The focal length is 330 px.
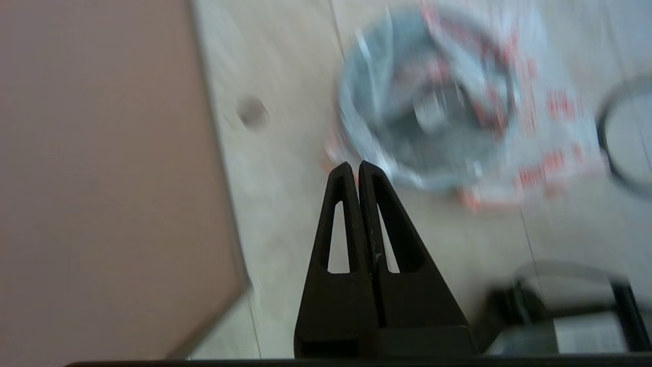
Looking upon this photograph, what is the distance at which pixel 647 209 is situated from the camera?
2.390 feet

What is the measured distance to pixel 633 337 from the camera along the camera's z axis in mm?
448

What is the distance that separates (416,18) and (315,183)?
370 millimetres

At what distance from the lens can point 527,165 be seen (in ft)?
2.005

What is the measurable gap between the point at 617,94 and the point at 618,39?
12.9 centimetres

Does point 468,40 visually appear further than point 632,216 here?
No

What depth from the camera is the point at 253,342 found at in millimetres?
696

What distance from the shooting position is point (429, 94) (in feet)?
1.758

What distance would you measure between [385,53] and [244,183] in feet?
1.261

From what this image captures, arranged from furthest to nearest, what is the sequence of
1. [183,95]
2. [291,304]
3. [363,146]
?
[291,304] > [183,95] > [363,146]

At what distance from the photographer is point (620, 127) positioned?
73.9cm

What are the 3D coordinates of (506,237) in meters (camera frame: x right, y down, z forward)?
(0.397, 0.109, 0.723)

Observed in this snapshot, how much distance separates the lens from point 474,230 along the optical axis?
0.723m

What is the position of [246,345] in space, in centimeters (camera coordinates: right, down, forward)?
(-16.5, 33.2, 69.6)

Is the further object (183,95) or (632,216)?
(632,216)

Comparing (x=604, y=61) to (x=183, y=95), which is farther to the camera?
(x=604, y=61)

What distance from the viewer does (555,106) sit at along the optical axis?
68.2 cm

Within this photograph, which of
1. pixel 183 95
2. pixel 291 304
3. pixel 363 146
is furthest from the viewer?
pixel 291 304

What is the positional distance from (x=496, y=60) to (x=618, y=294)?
0.371 m

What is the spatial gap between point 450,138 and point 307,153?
30.8cm

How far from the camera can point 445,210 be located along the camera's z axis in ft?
2.376

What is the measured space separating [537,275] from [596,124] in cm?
36.2

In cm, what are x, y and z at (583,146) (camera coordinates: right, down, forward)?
(55.4, -8.7, 70.3)
